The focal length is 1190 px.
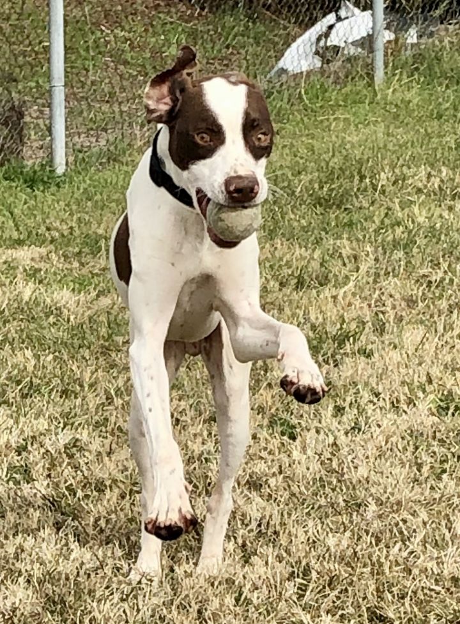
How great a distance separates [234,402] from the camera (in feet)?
10.4

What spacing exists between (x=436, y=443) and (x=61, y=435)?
1194 mm

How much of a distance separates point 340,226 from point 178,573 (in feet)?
11.2

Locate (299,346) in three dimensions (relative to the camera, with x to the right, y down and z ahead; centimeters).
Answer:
(16, 8, 269)

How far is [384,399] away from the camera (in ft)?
13.3

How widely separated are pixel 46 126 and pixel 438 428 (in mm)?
5214

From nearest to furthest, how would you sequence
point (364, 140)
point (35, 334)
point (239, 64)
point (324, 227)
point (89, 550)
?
point (89, 550), point (35, 334), point (324, 227), point (364, 140), point (239, 64)

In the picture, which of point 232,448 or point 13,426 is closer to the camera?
point 232,448

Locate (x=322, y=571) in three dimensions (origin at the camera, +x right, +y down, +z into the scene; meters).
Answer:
(0.23, 0.65, 2.96)

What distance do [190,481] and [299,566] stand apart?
66cm

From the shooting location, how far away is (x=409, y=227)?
6.03 metres

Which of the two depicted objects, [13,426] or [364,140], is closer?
[13,426]

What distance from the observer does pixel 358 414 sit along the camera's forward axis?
3.93m

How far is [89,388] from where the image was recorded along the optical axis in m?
4.26

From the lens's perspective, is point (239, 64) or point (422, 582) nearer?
point (422, 582)

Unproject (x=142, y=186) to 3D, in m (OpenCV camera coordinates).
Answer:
(-0.22, -0.32, 3.02)

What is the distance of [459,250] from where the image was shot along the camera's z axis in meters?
5.64

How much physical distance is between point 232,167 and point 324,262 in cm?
294

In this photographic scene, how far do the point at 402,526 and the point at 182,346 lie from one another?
769mm

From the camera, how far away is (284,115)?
846cm

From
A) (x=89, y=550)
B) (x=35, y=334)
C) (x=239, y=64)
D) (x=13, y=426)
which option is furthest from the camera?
(x=239, y=64)

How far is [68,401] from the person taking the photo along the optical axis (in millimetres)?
4145

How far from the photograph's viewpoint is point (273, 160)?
7371 mm
